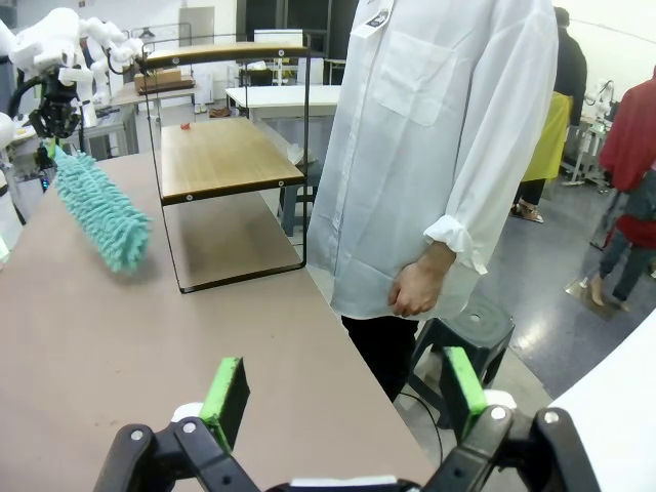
**The point at (605, 453) or the point at (237, 90): which one is farther away from the camera?**
point at (237, 90)

**What depth would a depth sensor at the camera report for the point at (417, 363), in m?**
1.38

**The point at (177, 92): less than 3.6 metres from camera? Write 1 for yes and 0 for no.**
1

**Measure the point at (177, 92) to the point at (385, 94), straight line. Use m.**
2.04

**How far off is the point at (343, 24) from whoever took this picture, in m?**
6.51

**Which one is more distant from the lens: the point at (385, 94) or the point at (576, 183)?**
point at (576, 183)

